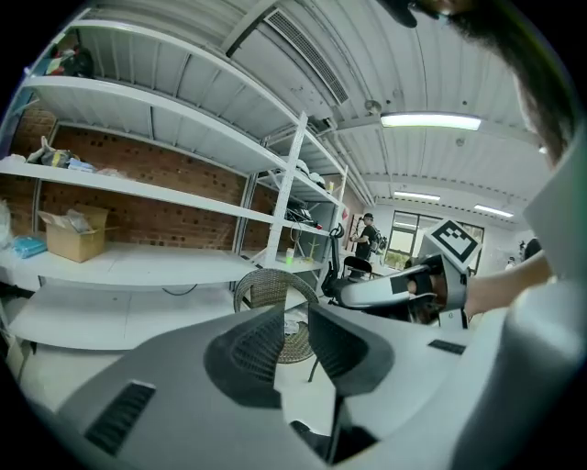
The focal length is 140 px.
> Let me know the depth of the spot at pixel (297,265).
1.41 m
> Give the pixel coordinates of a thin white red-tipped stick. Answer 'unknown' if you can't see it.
unknown
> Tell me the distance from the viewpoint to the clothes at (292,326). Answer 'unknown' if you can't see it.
0.74 m
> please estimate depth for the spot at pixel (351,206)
3.95 m
